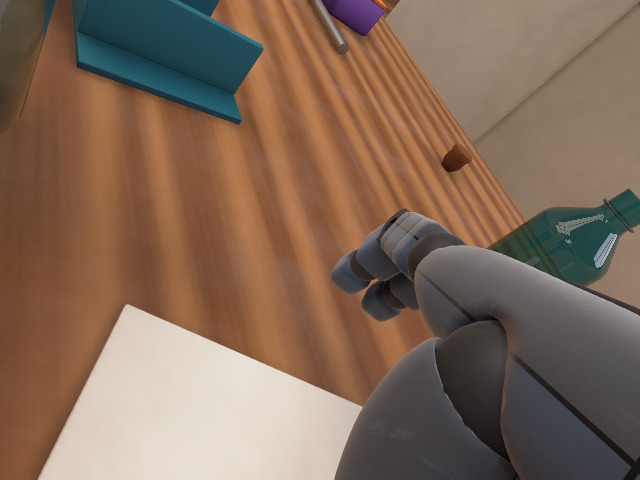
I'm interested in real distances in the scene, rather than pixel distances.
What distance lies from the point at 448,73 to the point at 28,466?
2854 millimetres

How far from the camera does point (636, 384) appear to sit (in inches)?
1.89

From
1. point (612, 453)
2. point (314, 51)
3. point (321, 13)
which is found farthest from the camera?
point (321, 13)

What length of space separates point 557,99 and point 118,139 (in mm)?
3344

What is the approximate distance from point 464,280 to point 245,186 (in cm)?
18.7

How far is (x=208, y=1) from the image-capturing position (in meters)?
0.330

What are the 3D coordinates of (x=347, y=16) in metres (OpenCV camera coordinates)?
(0.042, -0.339, 0.638)

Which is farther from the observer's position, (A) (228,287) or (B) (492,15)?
(B) (492,15)

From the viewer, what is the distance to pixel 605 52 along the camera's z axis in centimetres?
272.9

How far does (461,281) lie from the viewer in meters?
0.086

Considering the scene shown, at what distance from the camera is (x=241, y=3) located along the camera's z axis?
42.6cm

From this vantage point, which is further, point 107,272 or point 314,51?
point 314,51

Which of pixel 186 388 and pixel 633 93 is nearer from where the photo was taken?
pixel 186 388

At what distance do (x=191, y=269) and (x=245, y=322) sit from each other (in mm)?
34

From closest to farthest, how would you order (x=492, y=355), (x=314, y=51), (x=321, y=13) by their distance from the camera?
(x=492, y=355)
(x=314, y=51)
(x=321, y=13)

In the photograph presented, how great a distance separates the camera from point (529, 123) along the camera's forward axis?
302.9 cm

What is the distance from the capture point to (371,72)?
0.588 m

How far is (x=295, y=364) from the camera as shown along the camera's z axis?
19.7 cm

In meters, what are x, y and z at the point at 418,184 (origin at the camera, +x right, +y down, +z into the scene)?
(0.104, -0.059, 0.444)

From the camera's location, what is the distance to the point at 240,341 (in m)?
0.185

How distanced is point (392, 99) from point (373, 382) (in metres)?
0.448

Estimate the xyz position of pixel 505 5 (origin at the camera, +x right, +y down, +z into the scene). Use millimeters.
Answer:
(1020, -1290, 2312)

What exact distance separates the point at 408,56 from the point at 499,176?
2588 millimetres
